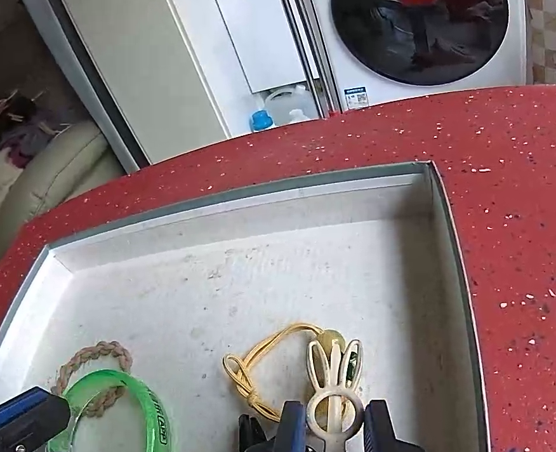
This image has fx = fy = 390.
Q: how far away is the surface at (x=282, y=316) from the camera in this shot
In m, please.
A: 0.186 m
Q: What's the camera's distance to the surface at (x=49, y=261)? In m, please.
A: 0.281 m
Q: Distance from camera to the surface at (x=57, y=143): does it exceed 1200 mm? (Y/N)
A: N
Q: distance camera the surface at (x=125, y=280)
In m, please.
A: 0.256 m
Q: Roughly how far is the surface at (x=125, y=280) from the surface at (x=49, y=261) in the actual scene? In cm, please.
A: 8.6 cm
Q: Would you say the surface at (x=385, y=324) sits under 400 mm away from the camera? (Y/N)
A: Y
